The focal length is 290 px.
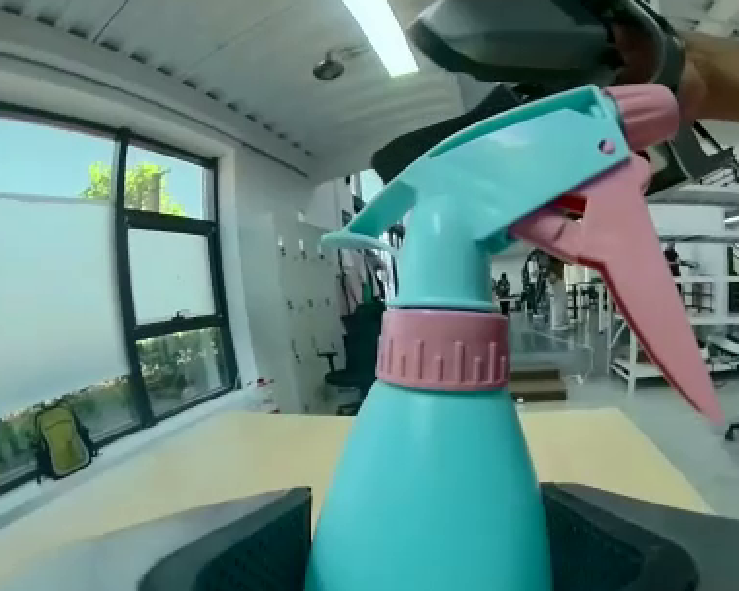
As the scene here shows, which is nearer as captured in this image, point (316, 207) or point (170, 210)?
point (170, 210)

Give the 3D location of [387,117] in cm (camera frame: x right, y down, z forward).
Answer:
(14.6, -193.0, 304.5)

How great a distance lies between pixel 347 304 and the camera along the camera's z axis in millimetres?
4110

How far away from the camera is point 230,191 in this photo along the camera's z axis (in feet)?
9.18

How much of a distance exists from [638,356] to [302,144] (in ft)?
14.08

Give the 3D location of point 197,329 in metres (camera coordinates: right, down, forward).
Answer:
(-1.569, 0.263, 2.555)

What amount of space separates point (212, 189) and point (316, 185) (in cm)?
148.8

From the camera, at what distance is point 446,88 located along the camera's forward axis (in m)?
2.53

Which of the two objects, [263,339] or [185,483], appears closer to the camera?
[185,483]

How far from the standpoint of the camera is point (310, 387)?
8.717 feet

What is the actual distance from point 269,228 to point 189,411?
1.68 m

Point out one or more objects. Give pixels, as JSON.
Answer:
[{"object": "pink collar", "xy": [444, 354]}, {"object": "spray bottle", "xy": [428, 475]}]

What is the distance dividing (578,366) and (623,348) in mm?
543

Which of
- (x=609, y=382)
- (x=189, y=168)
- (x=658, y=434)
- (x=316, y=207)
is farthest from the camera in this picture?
(x=316, y=207)

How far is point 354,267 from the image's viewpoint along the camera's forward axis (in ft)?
13.78

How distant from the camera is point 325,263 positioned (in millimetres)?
3229

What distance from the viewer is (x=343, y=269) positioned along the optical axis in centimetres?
408.7

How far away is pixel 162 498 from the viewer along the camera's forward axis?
1.220 feet
